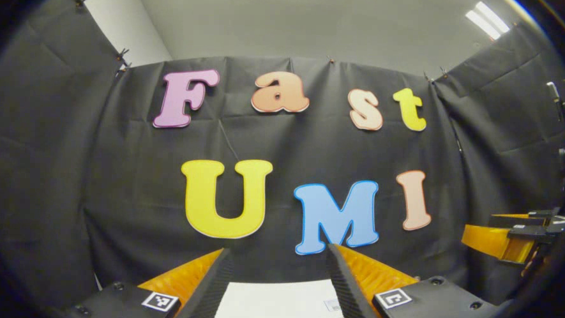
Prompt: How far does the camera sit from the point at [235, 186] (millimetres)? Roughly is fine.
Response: Around 735mm

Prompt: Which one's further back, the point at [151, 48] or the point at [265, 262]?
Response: The point at [151, 48]

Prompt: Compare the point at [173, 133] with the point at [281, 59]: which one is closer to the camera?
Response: The point at [173, 133]

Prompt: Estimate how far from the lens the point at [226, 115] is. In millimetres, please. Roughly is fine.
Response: Around 829mm

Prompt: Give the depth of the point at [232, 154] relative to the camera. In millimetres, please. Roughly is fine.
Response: Around 774mm

